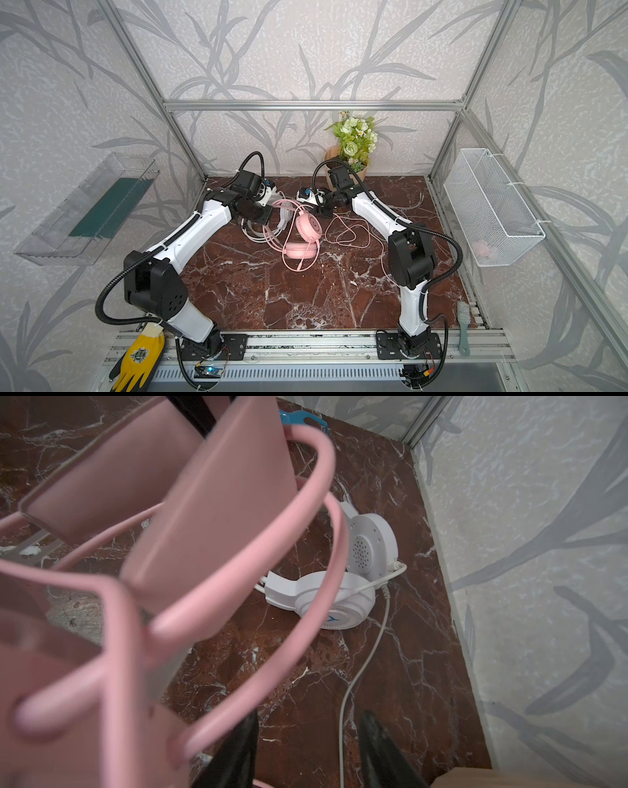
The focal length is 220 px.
Could you estimate how far pixel column 146, row 468 is from the camera? Report lengths in inches. No need to be exact. Answer: About 5 inches.
What is the distance between the camera and pixel column 340, row 564? Report lengths in inches. No need to be exact. Answer: About 3 inches.
What is the distance between the camera and pixel column 416, row 482? Report lengths in inches. No need to be exact. Answer: About 20 inches.
